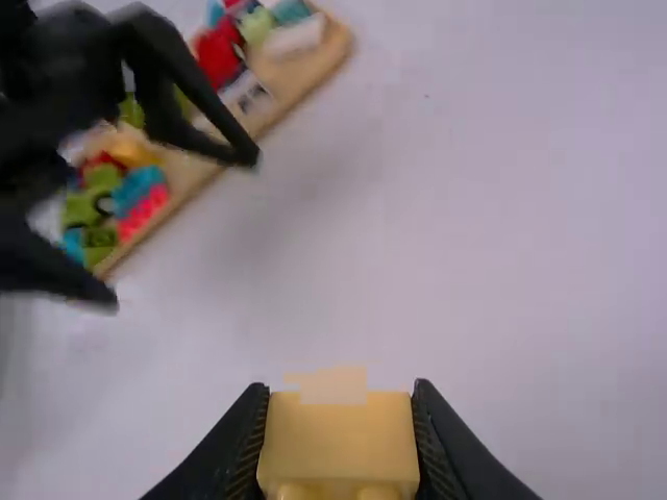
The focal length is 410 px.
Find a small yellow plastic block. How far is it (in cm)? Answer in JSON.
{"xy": [325, 452], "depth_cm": 8.0}
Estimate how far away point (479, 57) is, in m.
0.28
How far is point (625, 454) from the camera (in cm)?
15.4
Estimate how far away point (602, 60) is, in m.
0.23
